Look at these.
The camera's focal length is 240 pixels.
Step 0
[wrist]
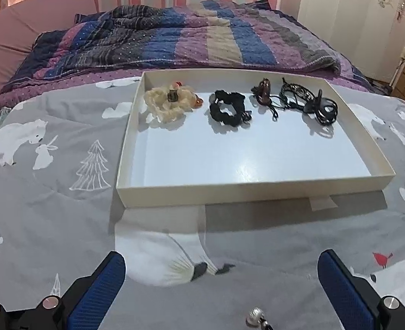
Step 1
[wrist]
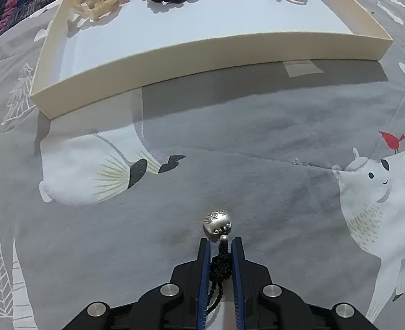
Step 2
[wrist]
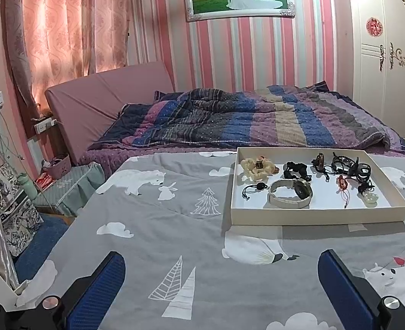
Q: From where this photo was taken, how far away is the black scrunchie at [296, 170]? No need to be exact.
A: 49 centimetres.
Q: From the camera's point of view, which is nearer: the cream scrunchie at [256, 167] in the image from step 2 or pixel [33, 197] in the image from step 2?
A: The cream scrunchie at [256, 167] in the image from step 2.
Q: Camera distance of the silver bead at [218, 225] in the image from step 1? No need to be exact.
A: 13 centimetres.
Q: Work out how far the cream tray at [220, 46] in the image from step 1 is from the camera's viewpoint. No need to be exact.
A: 15 centimetres.
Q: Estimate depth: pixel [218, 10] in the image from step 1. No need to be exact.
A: 21 centimetres.
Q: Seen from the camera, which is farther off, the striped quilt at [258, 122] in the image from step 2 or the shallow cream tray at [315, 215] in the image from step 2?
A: The striped quilt.
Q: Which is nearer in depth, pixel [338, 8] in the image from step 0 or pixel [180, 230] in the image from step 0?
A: Pixel [180, 230] in the image from step 0.
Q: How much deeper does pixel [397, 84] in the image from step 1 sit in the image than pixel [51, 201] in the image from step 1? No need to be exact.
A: 4 centimetres.
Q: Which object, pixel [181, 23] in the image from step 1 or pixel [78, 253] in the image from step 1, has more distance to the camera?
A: Pixel [181, 23] in the image from step 1.
